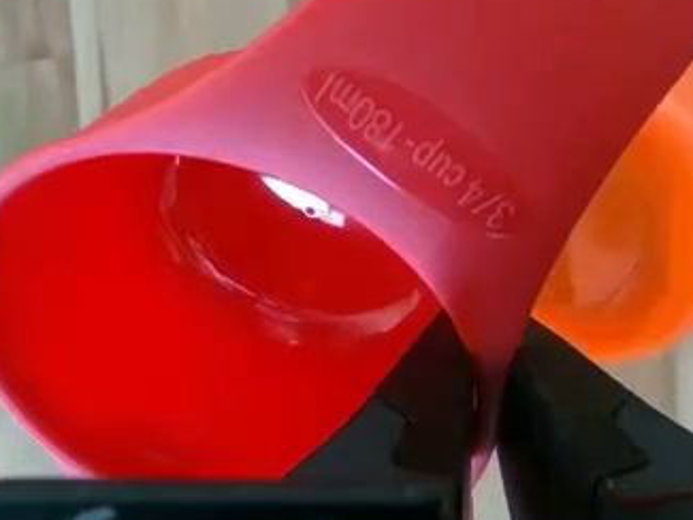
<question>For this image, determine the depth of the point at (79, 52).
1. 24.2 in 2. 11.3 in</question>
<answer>2.</answer>
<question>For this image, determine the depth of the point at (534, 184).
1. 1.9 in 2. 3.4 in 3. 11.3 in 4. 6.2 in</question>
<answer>2.</answer>
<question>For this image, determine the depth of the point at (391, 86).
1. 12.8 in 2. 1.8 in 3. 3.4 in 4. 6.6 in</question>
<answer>3.</answer>
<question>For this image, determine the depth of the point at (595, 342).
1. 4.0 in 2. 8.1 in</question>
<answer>2.</answer>
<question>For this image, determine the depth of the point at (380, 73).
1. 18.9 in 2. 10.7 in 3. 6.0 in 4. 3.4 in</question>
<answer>4.</answer>
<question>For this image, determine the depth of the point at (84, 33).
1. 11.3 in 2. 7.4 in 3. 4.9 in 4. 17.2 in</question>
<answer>1.</answer>
